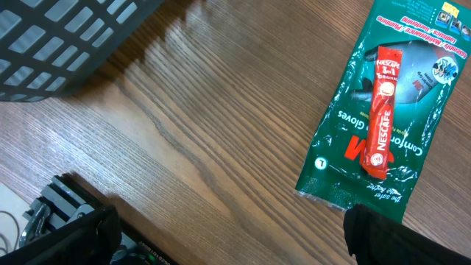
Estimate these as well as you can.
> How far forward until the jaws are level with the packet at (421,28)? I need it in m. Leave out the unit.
0.244
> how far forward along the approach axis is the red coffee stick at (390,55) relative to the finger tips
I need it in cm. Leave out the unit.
22.8
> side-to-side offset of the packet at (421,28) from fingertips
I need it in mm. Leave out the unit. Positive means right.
+225
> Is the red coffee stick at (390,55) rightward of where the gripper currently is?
yes
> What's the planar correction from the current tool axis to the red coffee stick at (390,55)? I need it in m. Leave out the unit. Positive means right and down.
[+0.186, -0.030]
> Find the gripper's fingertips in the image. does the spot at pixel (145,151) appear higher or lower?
higher
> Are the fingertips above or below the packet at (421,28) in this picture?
below
